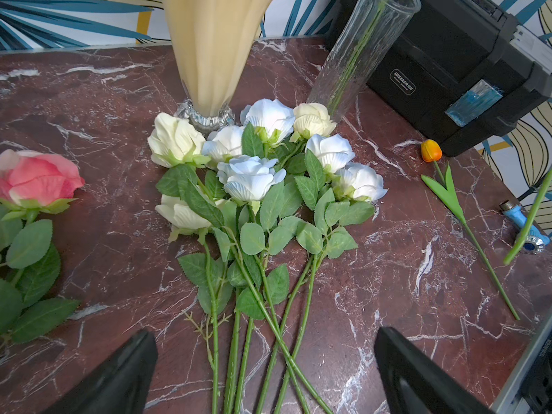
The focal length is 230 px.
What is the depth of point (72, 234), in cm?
26.5
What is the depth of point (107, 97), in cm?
34.6
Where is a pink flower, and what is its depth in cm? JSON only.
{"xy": [25, 174], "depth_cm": 23.4}
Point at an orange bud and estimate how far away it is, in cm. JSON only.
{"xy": [432, 154], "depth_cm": 48.0}
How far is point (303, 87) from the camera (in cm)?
48.5
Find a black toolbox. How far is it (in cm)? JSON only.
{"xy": [462, 43], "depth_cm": 40.6}
